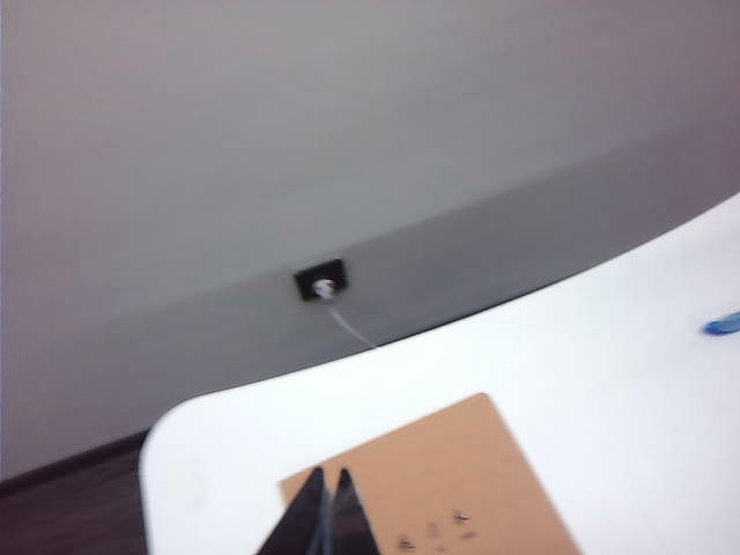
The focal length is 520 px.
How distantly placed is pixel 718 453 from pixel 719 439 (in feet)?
0.04

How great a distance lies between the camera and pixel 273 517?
39.2 centimetres

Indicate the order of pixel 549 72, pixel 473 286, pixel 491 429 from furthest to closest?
pixel 473 286
pixel 549 72
pixel 491 429

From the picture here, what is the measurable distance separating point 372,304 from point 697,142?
69.3cm

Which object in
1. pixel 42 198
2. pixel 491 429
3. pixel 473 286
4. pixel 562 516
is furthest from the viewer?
pixel 473 286

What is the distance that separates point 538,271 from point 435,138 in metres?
0.50

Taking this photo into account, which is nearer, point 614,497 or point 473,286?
point 614,497

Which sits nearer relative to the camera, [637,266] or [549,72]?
[637,266]

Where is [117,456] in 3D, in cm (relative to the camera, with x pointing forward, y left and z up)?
(114.8, 57.1, -38.6)

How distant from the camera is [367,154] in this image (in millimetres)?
737

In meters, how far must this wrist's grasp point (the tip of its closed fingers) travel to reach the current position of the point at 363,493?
0.33

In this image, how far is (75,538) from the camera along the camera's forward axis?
105.6cm

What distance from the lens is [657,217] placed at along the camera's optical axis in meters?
1.15

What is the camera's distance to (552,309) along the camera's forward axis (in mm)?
481

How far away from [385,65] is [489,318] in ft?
1.15

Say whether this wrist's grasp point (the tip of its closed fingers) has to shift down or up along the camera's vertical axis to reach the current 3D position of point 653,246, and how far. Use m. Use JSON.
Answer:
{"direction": "up", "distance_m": 0.069}

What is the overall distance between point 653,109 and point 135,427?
3.738ft

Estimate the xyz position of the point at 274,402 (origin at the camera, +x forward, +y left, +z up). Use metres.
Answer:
(0.448, 0.090, -0.106)

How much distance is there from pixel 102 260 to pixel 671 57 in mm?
887

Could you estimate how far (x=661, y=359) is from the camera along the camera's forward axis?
44.3cm

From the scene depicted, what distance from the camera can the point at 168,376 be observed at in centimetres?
98.1

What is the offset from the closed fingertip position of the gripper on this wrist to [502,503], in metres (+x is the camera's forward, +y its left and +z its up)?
(0.289, -0.099, -0.126)

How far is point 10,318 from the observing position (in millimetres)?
741

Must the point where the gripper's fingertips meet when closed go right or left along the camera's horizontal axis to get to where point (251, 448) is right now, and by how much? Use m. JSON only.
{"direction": "left", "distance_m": 0.094}

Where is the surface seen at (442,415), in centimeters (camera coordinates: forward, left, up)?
(42.7, -5.1, -11.1)

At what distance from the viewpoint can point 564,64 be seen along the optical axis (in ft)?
2.43

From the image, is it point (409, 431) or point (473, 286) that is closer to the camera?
point (409, 431)
